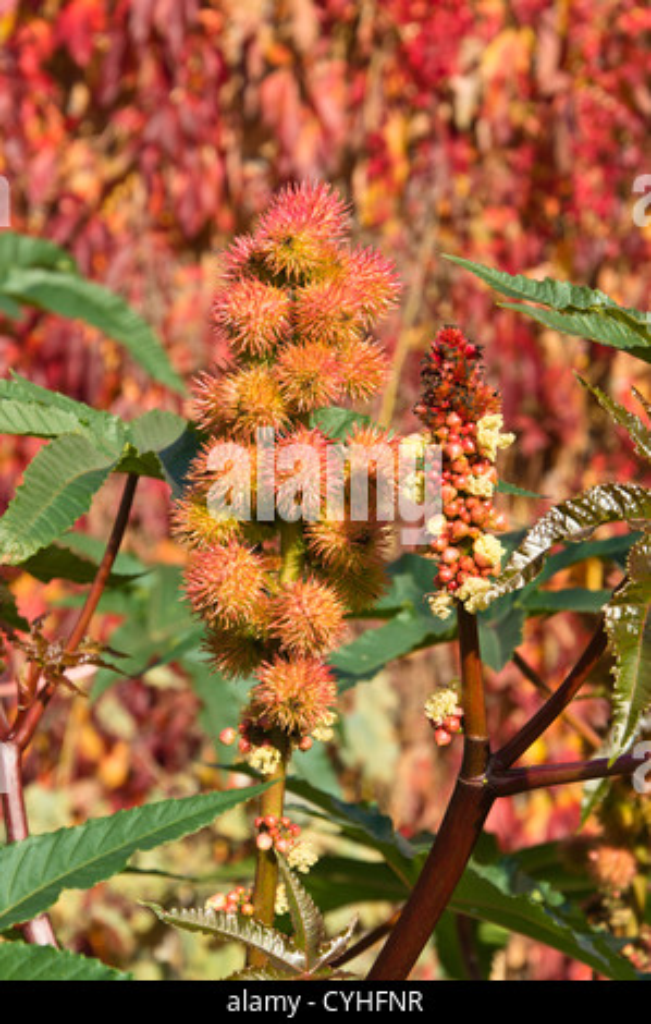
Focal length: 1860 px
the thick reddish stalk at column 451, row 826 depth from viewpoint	78 cm.
